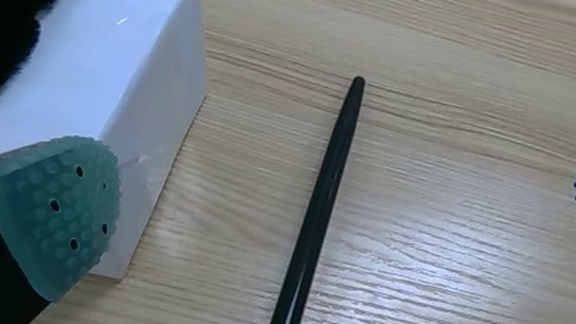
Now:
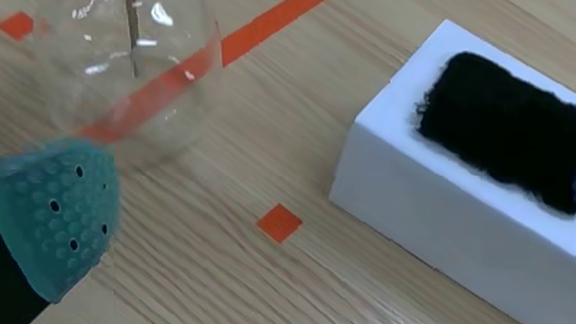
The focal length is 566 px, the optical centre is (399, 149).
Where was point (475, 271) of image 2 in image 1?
out of view
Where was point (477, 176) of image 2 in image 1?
out of view
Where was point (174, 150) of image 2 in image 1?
out of view
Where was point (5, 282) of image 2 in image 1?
on the gripper
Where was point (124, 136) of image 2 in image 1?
out of view
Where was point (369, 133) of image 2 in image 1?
out of view
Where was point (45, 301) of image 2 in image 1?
on the gripper
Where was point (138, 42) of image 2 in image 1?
out of view
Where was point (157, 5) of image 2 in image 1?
out of view
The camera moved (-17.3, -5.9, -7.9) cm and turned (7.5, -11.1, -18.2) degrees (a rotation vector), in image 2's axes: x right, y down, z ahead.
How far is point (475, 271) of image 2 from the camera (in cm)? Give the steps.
Same point in image 1: out of view, so can't triangulate
Estimated depth: about 31.2 cm
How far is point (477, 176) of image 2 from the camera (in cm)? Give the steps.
Same point in image 1: out of view, so can't triangulate
Estimated depth: about 27.9 cm
